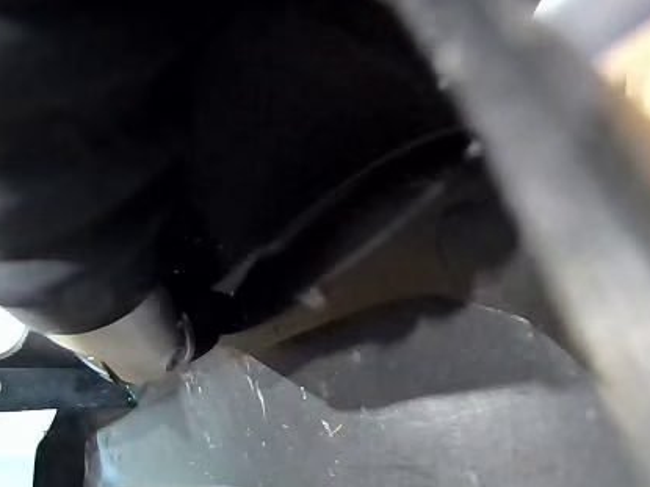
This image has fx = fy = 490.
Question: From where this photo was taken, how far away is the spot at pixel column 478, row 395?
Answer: 7.4 cm

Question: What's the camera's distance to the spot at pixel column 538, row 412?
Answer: 6.8 cm

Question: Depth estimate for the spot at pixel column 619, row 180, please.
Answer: 6.1 cm

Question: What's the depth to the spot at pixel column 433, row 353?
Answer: 7.7 cm

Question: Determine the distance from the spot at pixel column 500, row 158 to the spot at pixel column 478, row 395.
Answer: 3.5 cm

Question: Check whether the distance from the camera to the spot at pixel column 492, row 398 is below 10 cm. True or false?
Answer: True

